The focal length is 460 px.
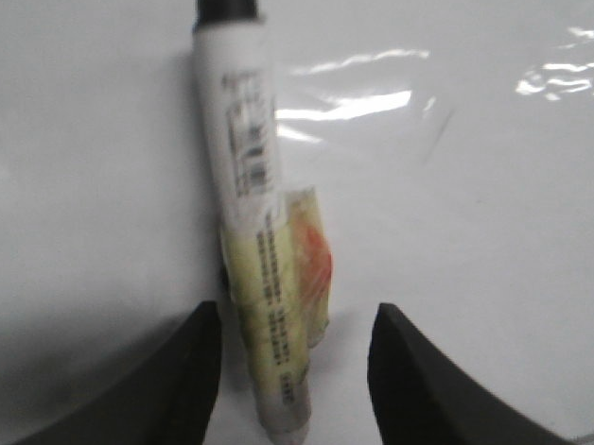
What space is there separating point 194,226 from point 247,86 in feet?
0.17

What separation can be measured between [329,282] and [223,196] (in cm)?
4.7

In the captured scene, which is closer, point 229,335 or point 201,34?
point 201,34

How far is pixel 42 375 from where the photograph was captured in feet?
0.46

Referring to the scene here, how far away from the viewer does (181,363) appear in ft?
0.28

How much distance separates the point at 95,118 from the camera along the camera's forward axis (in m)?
0.12

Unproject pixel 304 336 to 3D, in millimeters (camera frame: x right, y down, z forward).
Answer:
(2, 29, 119)

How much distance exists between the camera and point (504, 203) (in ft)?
0.46

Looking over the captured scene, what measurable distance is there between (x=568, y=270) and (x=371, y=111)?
0.275 feet

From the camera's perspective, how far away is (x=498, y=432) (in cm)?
6.7

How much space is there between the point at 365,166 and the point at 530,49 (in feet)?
0.17

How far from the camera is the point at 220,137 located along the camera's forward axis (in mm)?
93

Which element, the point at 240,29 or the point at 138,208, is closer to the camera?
the point at 240,29

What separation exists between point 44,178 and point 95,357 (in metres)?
0.06

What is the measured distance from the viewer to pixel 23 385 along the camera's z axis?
0.459ft

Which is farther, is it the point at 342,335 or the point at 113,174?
the point at 342,335

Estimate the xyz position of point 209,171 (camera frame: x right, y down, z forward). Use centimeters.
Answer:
(-2.4, -1.4, 12.5)

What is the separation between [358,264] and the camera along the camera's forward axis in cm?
14.0

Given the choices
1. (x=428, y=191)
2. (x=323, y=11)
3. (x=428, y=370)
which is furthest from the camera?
(x=428, y=191)

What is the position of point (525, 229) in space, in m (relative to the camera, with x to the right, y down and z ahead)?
(0.069, 0.002, 0.143)

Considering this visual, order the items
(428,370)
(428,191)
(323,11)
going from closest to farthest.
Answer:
(428,370), (323,11), (428,191)

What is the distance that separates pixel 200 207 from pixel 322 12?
0.06m

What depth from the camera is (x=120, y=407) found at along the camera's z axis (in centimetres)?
7.1
